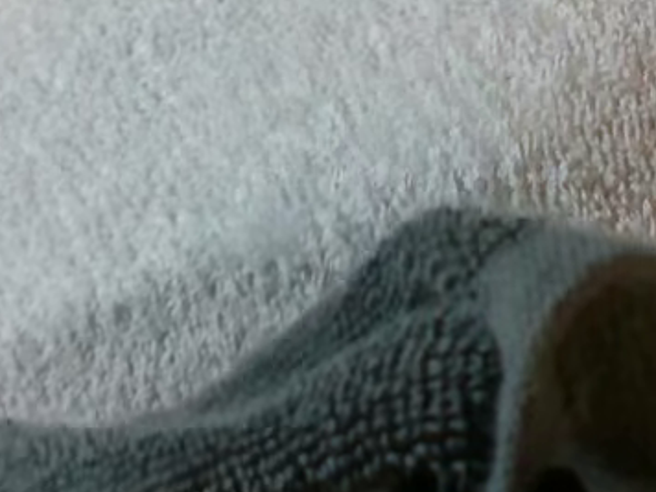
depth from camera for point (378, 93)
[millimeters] Approx. 230 mm
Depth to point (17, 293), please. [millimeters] Approx. 288 mm
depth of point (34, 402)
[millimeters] Approx. 288 mm
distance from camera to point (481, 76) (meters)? Approx. 0.218 m
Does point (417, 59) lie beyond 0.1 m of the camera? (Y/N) Y
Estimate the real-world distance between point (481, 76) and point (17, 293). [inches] Approx. 5.3 in
